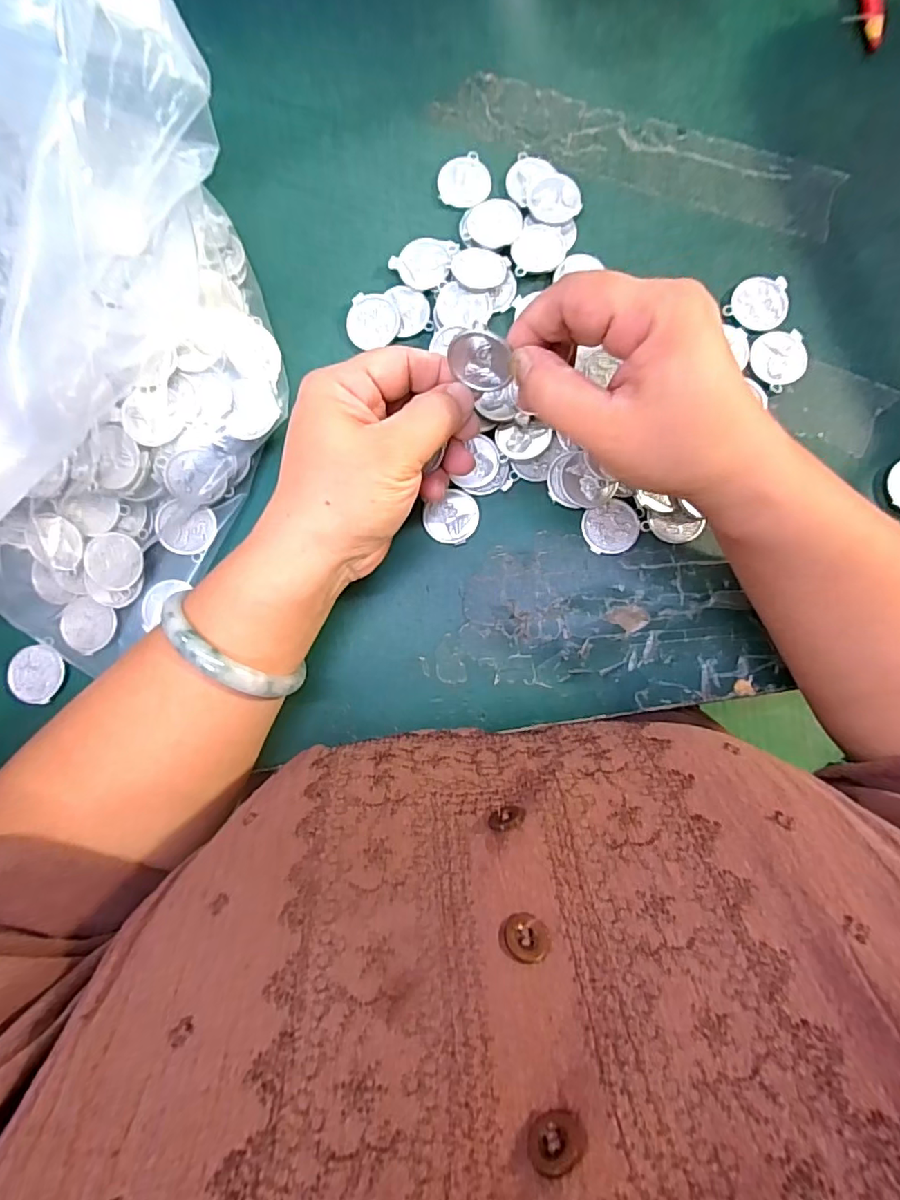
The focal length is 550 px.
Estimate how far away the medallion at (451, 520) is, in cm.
29.0
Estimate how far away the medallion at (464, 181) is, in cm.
30.8
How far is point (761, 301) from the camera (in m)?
0.293
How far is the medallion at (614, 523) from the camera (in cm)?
28.7
